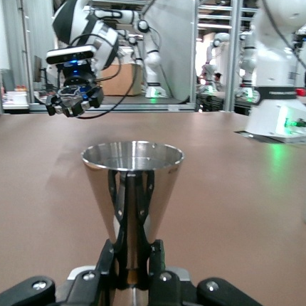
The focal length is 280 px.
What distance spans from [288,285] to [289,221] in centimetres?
11.9

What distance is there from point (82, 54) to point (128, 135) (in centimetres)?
32.4

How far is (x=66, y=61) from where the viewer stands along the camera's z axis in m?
0.58

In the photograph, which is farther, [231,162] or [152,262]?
[231,162]

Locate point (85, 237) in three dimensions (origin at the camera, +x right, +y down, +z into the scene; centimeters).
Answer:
(-7.2, 9.1, 29.4)

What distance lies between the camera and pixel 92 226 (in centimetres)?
31.7

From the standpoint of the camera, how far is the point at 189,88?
215.8 cm

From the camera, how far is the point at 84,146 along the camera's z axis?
69.9 cm

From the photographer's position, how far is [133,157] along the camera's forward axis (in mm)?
148

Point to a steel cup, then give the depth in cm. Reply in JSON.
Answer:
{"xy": [132, 192], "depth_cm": 11.1}

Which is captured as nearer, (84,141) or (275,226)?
(275,226)

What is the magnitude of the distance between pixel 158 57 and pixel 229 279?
2.59 meters

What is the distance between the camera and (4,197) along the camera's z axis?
1.279 feet

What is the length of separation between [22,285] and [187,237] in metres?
0.21

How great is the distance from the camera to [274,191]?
0.42m

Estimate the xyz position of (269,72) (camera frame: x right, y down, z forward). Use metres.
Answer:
(0.323, -0.223, 0.759)

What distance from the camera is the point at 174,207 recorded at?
36.8 centimetres

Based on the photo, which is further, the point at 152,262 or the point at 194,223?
the point at 194,223
